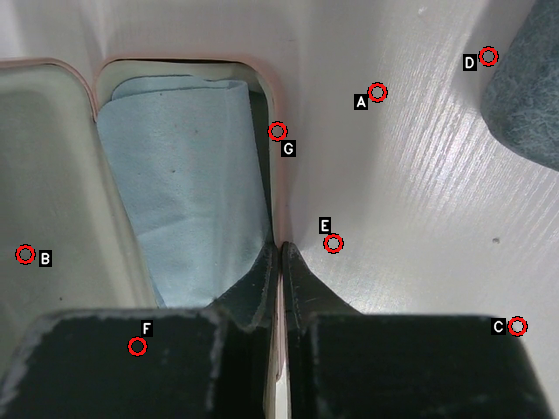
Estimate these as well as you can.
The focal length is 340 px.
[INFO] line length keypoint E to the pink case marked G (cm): 6
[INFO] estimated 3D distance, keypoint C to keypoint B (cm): 24
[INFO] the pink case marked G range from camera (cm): 13
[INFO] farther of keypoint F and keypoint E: keypoint E
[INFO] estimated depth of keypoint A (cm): 12
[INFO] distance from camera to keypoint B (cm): 18
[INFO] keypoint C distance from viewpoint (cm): 15
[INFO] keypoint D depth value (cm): 11
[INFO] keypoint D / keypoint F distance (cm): 13
